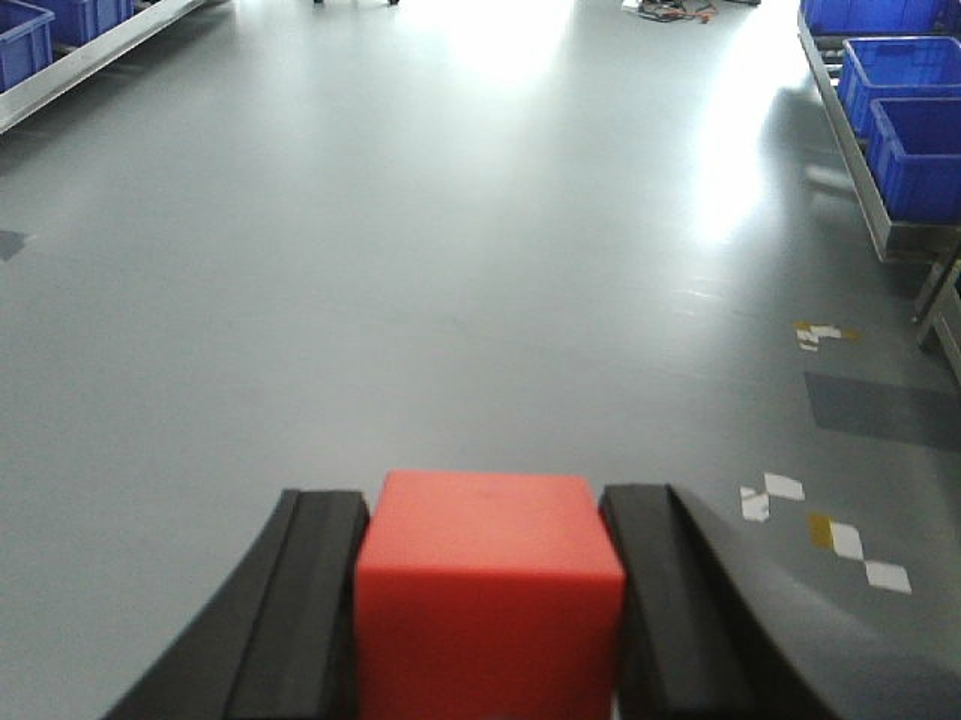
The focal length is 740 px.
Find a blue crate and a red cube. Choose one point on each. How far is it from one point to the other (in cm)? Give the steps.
Blue crate: pixel (916, 134), depth: about 195.0 cm
Red cube: pixel (488, 599), depth: about 9.7 cm
Difference in the image plane: about 127.0 cm
Depth difference = 195.0 - 9.7 = 185.3 cm
Straight-line distance = sqrt(difference in the image plane^2 + depth difference^2) = sqrt(127.0^2 + 185.3^2) = 224.6 cm
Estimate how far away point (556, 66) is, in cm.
305.0
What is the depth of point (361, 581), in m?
0.097
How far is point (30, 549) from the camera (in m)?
1.239
